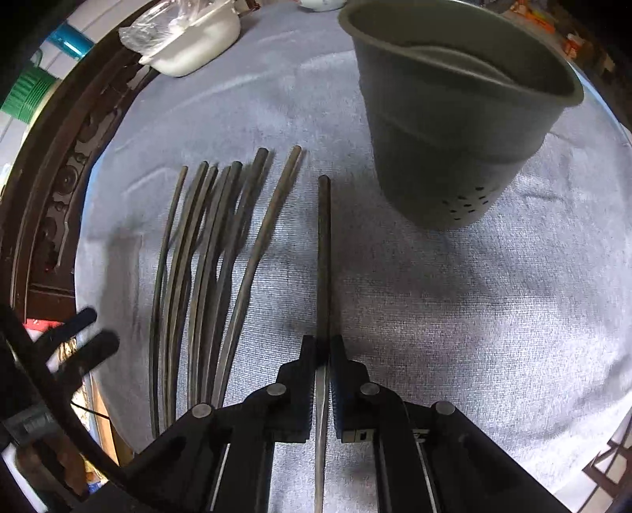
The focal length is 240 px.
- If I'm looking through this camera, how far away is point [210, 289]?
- 140 mm.
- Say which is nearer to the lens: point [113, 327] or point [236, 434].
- Point [236, 434].
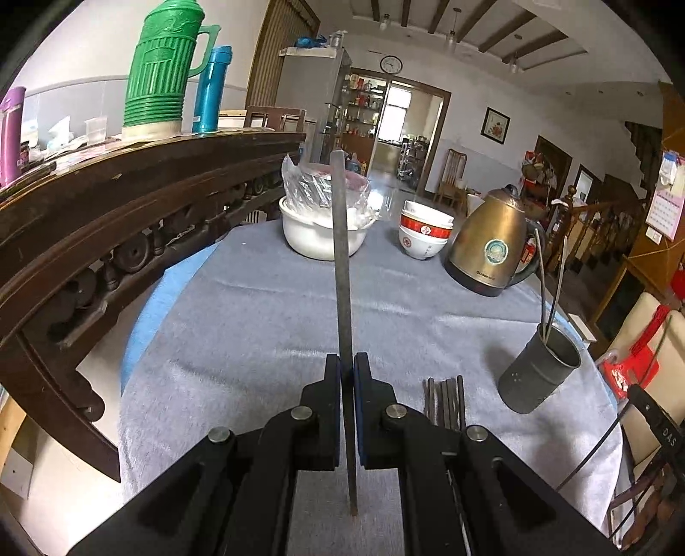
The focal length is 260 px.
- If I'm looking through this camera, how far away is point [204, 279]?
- 355 mm.
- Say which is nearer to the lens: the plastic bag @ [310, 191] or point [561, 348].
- Point [561, 348].
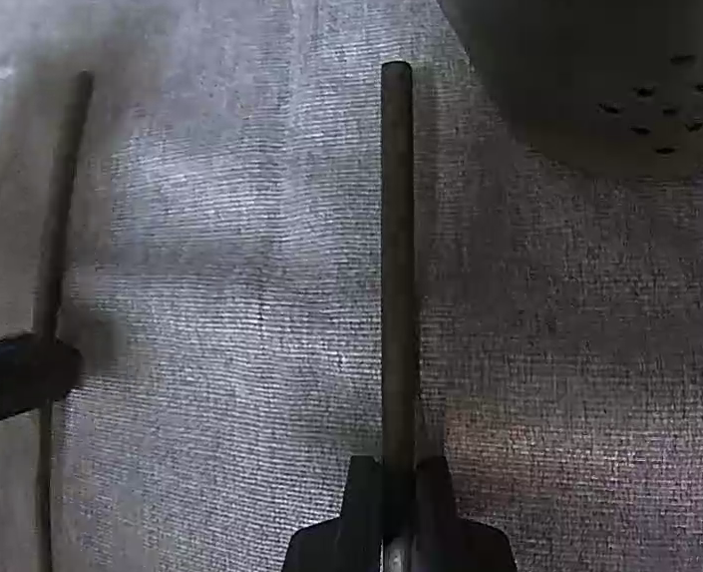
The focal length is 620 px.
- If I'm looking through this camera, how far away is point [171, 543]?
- 155 mm.
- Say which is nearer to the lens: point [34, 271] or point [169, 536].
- Point [169, 536].
